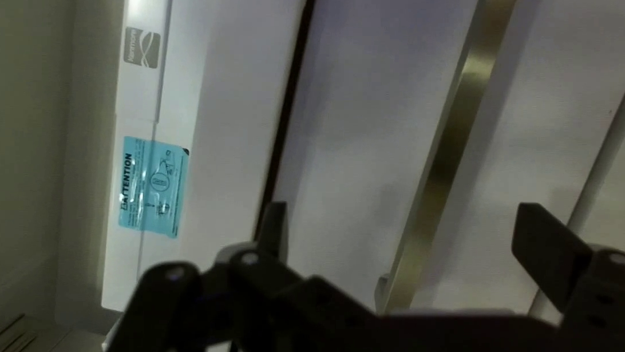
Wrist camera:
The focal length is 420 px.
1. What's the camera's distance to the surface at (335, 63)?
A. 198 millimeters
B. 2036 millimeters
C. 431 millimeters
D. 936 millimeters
A
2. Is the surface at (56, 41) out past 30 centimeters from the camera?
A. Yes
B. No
A
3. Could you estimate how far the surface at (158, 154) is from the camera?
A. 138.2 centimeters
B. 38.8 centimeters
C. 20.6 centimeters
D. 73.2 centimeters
B
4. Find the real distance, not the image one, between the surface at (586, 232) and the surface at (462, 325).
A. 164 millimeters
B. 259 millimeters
A
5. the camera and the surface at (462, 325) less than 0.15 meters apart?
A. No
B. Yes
B
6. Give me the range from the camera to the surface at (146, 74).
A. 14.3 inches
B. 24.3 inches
A
